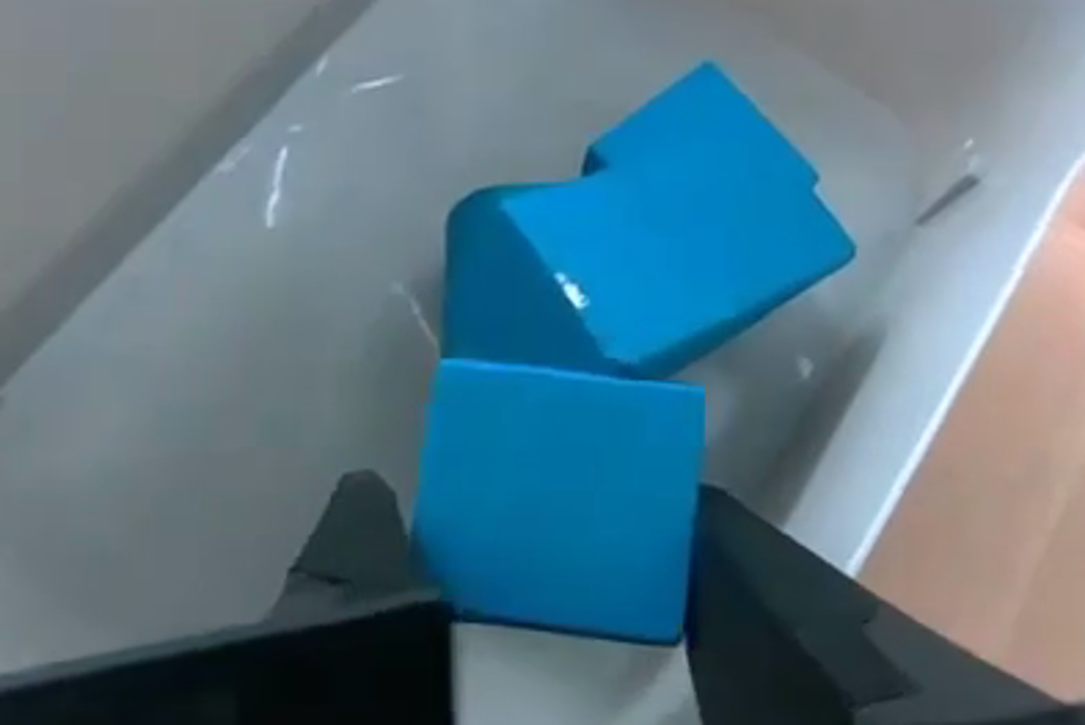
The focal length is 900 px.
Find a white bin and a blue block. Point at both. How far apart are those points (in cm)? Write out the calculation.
White bin: pixel (95, 117), depth: about 14.5 cm
Blue block: pixel (560, 450), depth: about 9.3 cm
Offset in the image plane: about 9.1 cm
Depth offset = 14.5 - 9.3 = 5.2 cm
Distance = sqrt(offset in the image plane^2 + depth offset^2) = sqrt(9.1^2 + 5.2^2) = 10.5 cm
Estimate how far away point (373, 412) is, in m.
0.164
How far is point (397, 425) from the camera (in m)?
0.164
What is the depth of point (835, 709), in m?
0.062
